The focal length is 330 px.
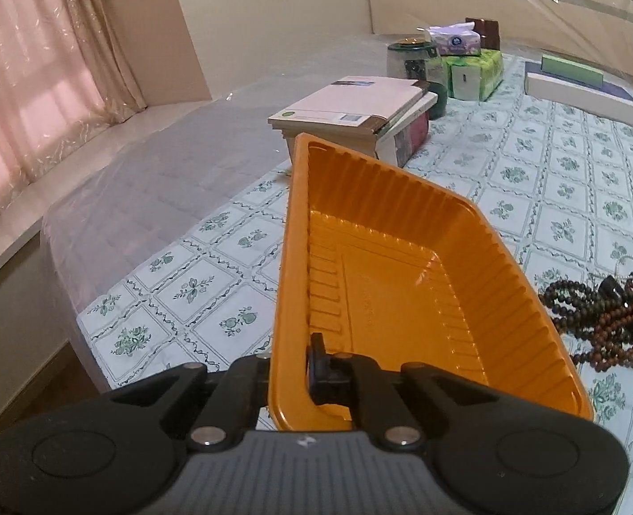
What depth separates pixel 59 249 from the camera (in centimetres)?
53.6

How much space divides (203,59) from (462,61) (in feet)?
2.960

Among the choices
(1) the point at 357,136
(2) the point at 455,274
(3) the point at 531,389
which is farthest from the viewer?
(1) the point at 357,136

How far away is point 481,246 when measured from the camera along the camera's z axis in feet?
0.850

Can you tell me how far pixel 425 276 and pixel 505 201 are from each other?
0.696 ft

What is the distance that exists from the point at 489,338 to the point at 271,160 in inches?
18.75

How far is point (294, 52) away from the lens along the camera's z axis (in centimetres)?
129.4

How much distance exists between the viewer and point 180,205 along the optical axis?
53.3cm

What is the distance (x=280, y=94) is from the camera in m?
0.907

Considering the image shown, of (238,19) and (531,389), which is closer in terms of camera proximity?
(531,389)

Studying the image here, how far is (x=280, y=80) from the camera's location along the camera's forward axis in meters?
1.045

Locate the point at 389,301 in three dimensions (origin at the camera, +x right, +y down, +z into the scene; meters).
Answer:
(0.053, 0.032, 0.237)

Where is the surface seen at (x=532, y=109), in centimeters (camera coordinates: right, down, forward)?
(48.6, -33.1, 57.4)

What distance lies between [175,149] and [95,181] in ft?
0.887

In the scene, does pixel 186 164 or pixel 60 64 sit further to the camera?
pixel 60 64

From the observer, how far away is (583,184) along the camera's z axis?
383mm

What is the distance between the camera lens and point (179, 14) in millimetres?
887

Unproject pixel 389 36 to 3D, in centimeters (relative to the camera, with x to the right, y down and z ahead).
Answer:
(41.0, -122.3, 151.6)

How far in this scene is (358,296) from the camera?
0.230 meters

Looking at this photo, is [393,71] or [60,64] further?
[60,64]

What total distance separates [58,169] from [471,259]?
1.675 meters

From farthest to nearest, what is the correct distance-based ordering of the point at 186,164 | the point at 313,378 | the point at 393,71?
the point at 186,164 → the point at 393,71 → the point at 313,378

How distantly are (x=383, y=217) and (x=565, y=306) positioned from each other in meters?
0.210
